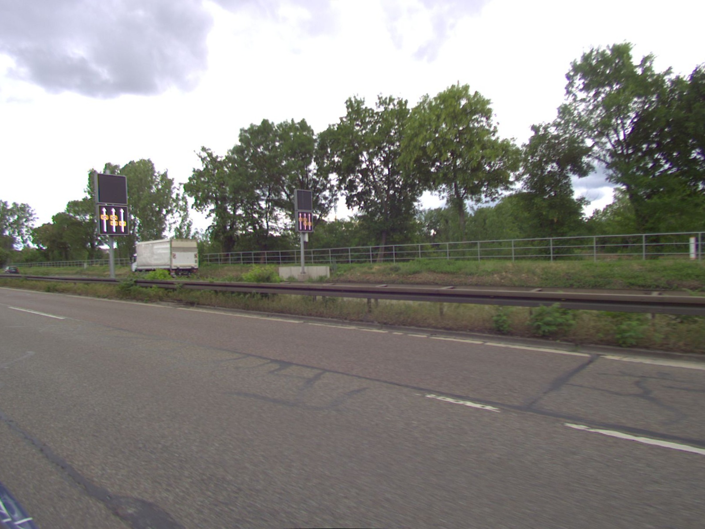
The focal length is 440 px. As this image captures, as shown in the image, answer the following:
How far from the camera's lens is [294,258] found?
162ft

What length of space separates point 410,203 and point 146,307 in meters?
25.0

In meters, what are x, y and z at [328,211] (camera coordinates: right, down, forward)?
(-2.32, -4.98, 42.54)

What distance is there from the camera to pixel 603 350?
23.8 ft

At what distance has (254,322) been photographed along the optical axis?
1191cm

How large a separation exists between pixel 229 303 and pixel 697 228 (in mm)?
24147

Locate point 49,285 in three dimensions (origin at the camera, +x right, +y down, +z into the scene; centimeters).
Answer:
(-1829, 126, 2587)

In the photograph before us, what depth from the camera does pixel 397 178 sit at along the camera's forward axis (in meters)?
41.3

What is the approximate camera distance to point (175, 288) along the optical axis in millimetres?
16804

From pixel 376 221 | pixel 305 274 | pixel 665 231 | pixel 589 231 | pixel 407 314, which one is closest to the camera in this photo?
pixel 407 314

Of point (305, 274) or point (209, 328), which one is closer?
point (209, 328)

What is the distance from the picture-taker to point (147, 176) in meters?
62.3

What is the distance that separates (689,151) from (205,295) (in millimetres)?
24270

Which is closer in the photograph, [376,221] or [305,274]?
[305,274]

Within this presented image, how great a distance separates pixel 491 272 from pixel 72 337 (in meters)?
20.0

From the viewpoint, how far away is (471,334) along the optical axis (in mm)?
8773

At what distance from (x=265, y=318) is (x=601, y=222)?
80.0 feet

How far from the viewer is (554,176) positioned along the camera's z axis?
28.5 metres

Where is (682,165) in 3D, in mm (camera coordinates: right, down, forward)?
(17326, -5076, 23775)

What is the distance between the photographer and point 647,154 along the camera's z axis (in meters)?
24.5

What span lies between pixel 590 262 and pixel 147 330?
20678 millimetres

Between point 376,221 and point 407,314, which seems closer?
point 407,314

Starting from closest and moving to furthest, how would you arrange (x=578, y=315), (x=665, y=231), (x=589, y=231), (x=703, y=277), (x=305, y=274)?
1. (x=578, y=315)
2. (x=703, y=277)
3. (x=665, y=231)
4. (x=589, y=231)
5. (x=305, y=274)
